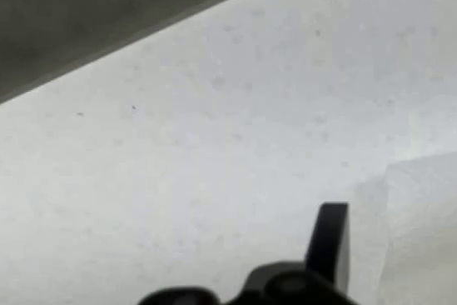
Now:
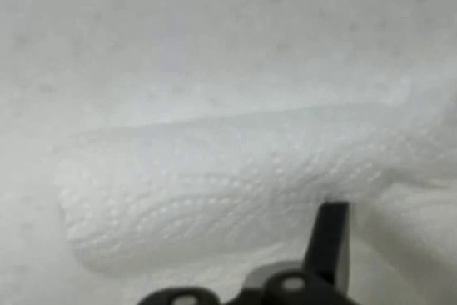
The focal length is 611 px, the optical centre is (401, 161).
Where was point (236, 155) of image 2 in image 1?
out of view
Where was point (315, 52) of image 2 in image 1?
out of view
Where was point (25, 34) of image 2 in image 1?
[383, 70]
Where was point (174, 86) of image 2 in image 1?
out of view
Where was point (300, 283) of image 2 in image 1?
on the gripper
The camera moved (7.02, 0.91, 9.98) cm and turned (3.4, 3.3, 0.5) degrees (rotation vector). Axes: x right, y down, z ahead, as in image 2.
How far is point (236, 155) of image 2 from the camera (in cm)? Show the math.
Match in image 1: out of view, so can't triangulate
Depth by eye ≈ 16.0 cm
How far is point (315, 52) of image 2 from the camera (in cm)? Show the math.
Match in image 1: out of view, so can't triangulate
Depth by eye ≈ 15.3 cm
